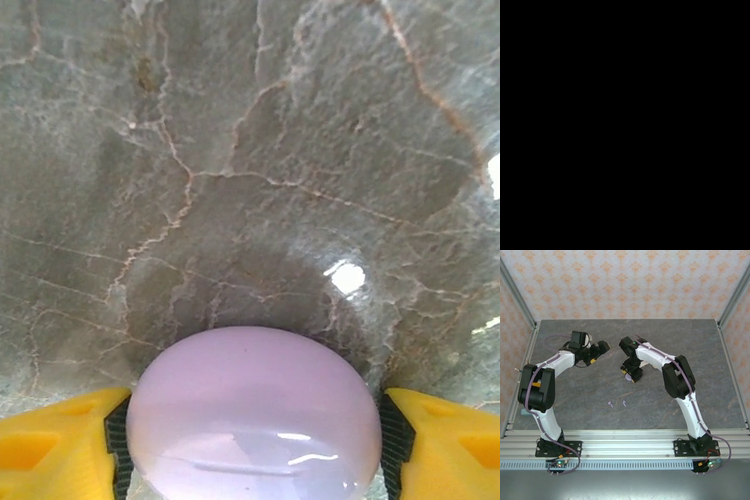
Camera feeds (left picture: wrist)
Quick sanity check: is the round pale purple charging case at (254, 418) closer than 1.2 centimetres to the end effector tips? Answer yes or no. no
